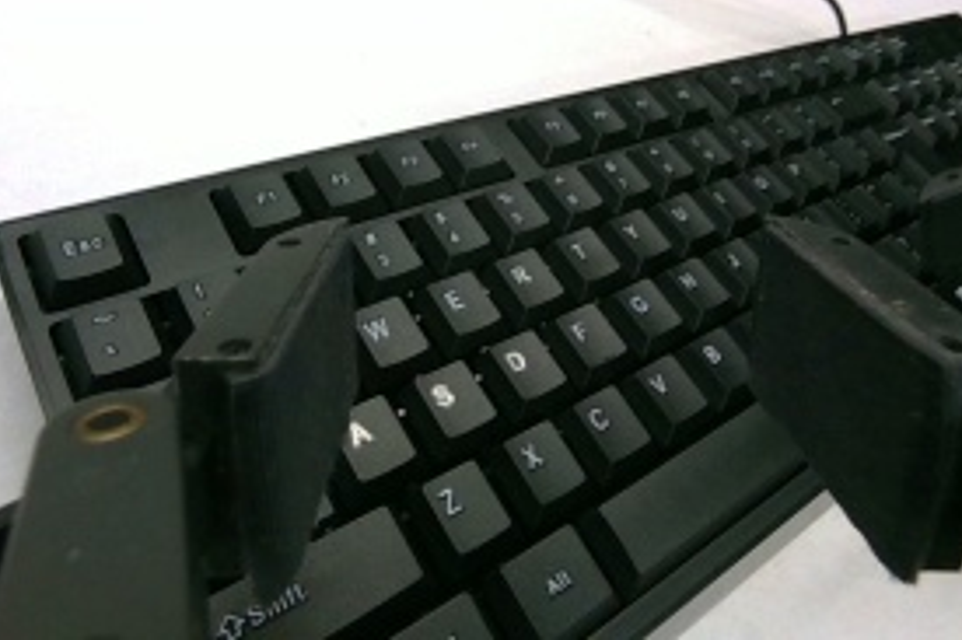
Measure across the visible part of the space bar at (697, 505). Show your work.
Actual span ≈ 1.6 cm
Edge pixels: (665, 462), (715, 529)
Span in the image = √((715 - 665)² + (529 - 462)²) = 84 px
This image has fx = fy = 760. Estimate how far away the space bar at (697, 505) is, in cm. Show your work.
Distance = focal length × actual span / span in the image = 760 × 1.6 / 84 = 14.5 cm
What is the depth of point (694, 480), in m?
0.159
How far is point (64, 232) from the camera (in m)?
0.150
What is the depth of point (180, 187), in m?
0.169
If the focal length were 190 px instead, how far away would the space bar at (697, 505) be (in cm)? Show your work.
Distance = focal length × actual span / span in the image = 190 × 1.6 / 84 = 3.6 cm
